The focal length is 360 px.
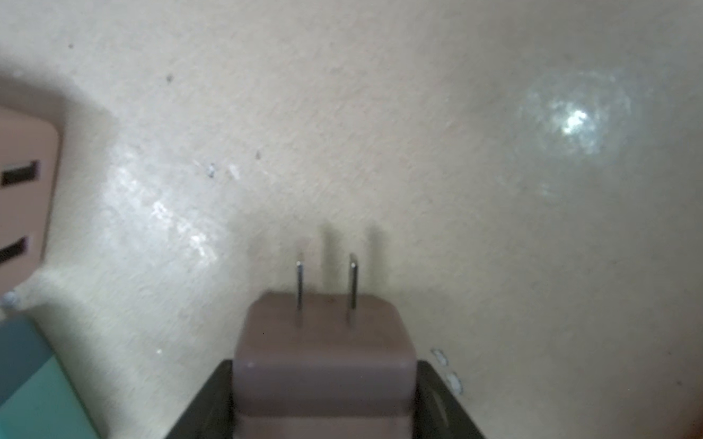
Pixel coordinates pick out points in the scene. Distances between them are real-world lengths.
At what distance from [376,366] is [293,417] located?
0.021 metres

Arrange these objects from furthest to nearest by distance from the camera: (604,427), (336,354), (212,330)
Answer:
(604,427) > (212,330) > (336,354)

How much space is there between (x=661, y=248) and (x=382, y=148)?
8.9 centimetres

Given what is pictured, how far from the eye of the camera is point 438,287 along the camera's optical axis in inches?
4.27

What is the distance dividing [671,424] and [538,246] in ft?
0.246

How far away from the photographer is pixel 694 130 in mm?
107

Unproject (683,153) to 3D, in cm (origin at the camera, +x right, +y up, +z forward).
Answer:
(9.4, 1.8, 10.8)

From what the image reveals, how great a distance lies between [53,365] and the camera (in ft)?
0.313

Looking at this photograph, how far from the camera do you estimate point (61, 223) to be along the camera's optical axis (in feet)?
0.297

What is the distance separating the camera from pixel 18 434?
0.268 ft

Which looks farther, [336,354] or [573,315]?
[573,315]

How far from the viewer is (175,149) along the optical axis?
0.089 metres

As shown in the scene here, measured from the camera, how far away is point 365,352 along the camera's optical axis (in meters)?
0.081

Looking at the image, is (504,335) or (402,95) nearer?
(402,95)

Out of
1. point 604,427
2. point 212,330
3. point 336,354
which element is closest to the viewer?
point 336,354

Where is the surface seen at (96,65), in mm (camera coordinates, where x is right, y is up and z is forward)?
(-64, 36, 82)

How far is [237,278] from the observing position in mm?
100

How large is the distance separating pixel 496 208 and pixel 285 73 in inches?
2.68

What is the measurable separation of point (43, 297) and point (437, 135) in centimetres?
11.6

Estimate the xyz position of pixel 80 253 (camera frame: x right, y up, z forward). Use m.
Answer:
(-0.074, -0.008, 0.093)

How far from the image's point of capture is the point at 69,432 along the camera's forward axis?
0.312ft

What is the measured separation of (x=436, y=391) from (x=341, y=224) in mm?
43
